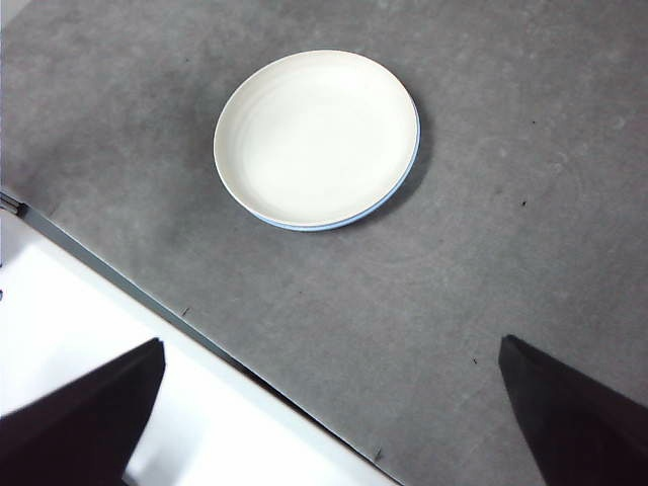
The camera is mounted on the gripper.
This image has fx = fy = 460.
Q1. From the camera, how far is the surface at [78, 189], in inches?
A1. 20.6 inches.

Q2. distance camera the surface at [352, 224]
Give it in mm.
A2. 436 millimetres.

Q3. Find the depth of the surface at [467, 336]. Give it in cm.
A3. 37.6 centimetres.

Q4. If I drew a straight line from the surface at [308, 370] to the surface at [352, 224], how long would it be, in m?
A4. 0.140 metres.

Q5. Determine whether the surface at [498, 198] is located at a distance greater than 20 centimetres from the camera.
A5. Yes.

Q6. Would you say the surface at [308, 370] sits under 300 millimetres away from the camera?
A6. No.

